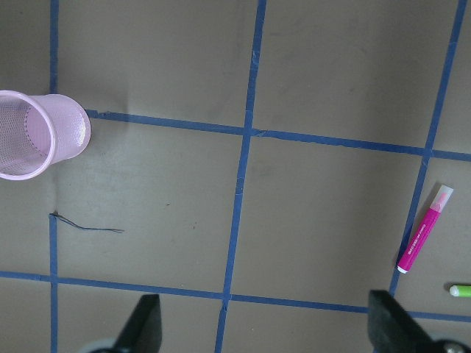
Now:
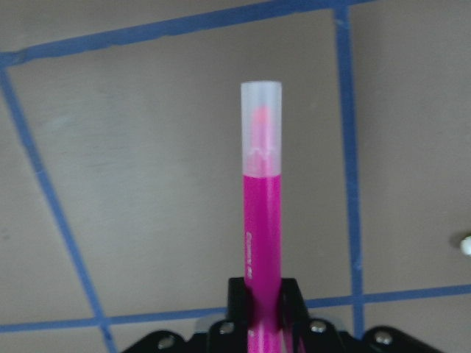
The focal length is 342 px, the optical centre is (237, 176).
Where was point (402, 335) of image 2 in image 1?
on the gripper
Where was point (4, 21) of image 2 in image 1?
[261, 114]
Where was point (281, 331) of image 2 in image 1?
moved
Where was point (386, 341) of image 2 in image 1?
on the gripper
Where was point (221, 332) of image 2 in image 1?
on the gripper
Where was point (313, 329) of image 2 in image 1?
on the gripper
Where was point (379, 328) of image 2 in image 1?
on the gripper
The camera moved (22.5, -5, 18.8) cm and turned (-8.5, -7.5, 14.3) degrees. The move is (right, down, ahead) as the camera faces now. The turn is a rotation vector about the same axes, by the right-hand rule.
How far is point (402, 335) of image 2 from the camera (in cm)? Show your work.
Match in image 1: it moves with the camera, so can't triangulate
Depth by eye ≈ 10.6 cm
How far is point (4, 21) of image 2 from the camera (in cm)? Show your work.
Match in image 1: (261, 114)
Lens distortion: small
With the camera's turn undone = (261, 114) rotated by (8.5, 7.5, -14.3) degrees = (285, 49)
Parallax in x = 285 - 4 = 281 px
Pixels from centre = 285 - 237 = 48 px
Depth = (focal length * move right - pixels from centre * move ahead) / parallax = (342 * 22.5 - 48 * 18.8) / 281 = (7695 - 902.4) / 281 = 6792.6 / 281 = 24.2 cm
